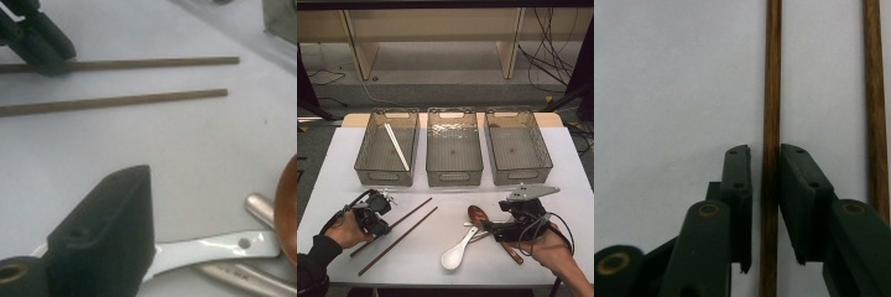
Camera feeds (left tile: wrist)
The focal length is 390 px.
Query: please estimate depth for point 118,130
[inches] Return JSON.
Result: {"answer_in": 11.2}
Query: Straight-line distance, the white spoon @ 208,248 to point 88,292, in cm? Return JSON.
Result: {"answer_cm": 13.7}
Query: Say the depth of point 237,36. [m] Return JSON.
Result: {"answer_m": 0.304}
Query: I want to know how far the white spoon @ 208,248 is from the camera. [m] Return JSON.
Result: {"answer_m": 0.198}
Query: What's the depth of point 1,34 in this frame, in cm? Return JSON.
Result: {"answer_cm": 29.1}
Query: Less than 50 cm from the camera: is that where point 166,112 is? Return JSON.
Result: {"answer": true}
